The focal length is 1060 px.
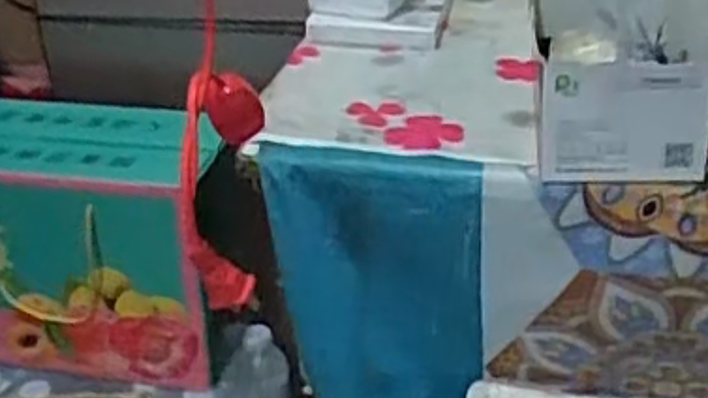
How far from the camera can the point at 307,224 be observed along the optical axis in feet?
2.840

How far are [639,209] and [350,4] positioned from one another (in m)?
0.371

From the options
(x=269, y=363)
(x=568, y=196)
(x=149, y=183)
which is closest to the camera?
(x=568, y=196)

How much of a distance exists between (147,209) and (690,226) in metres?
0.474

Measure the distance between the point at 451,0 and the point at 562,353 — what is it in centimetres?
39.9

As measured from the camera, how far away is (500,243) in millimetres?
839

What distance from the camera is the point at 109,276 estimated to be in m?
1.020

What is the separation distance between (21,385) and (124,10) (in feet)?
1.318

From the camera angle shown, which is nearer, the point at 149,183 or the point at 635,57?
the point at 635,57

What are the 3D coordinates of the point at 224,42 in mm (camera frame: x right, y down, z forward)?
(-130, -157, 1063)

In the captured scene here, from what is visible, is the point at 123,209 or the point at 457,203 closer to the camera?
the point at 457,203

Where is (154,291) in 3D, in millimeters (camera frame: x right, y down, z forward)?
(-193, 90, 1022)

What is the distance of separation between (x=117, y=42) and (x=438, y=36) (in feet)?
1.133

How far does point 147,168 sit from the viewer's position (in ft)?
3.198

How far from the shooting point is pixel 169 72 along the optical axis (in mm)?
1154

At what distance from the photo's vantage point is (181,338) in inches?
40.72

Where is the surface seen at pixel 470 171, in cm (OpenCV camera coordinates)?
(9.0, -2.1, 82.1)

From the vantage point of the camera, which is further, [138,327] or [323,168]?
[138,327]

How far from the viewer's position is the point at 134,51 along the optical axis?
44.32 inches

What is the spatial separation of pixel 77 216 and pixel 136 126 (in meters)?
0.110

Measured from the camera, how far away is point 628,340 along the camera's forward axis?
34.59 inches

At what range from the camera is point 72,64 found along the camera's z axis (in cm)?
117.9

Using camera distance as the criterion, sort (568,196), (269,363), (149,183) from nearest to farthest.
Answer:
(568,196) → (149,183) → (269,363)
